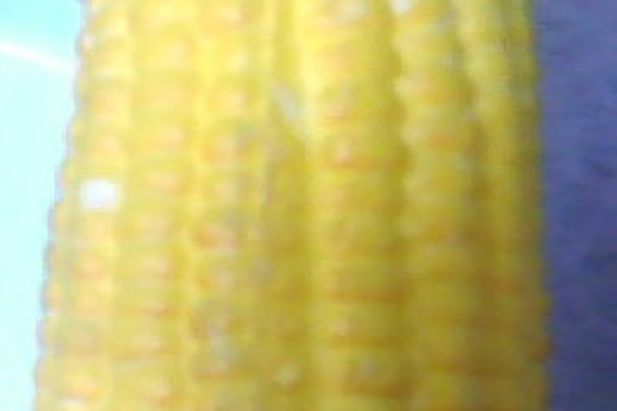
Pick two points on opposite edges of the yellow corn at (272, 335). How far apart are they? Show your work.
Real size ≈ 4.1 cm
Edges: (41, 335), (544, 335)
Size in the image = 544 − 41 = 503 px
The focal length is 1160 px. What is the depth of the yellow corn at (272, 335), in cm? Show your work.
Depth = focal length × real size / size in the image = 1160 × 4.1 / 503 = 9.5 cm
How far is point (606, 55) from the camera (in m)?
0.295
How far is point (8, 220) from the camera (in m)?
0.296
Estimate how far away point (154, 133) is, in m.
0.090
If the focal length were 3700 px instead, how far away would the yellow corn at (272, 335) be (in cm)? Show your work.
Depth = focal length × real size / size in the image = 3700 × 4.1 / 503 = 30.2 cm
